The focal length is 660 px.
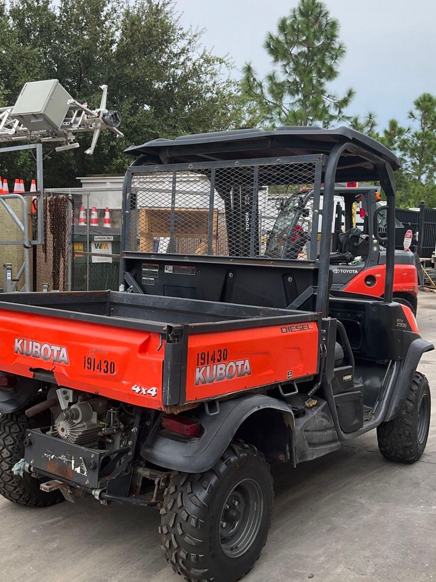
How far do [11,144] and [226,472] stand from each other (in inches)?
649

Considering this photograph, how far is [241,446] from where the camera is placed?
131 inches

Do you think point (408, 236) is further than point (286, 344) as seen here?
Yes

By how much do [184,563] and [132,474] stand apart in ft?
1.71

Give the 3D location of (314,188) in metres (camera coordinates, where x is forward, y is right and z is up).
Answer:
(3.93, 0.57, 0.60)

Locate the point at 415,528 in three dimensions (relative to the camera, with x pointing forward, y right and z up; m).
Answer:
(4.00, 1.19, -1.44)

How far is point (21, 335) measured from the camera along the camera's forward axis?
3.48 m

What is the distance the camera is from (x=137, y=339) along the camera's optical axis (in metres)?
2.96

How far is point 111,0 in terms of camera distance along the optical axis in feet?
63.6

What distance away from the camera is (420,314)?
14.9 metres

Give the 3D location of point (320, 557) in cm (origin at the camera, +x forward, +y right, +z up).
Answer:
(359, 56, -145)

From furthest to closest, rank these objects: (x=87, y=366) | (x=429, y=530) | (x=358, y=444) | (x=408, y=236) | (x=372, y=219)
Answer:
(x=408, y=236) → (x=372, y=219) → (x=358, y=444) → (x=429, y=530) → (x=87, y=366)

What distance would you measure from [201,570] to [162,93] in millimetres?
17974

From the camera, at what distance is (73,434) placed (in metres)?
3.45

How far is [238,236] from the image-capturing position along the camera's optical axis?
435cm

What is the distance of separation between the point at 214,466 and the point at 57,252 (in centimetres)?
853

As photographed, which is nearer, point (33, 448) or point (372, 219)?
point (33, 448)

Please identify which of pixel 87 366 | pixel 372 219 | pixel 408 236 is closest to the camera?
pixel 87 366

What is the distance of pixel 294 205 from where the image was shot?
4136 mm

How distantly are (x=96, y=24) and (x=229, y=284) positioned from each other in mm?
16492

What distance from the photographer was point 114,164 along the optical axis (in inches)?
742

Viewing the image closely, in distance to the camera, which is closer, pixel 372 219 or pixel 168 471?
pixel 168 471

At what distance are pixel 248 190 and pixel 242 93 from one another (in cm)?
1983
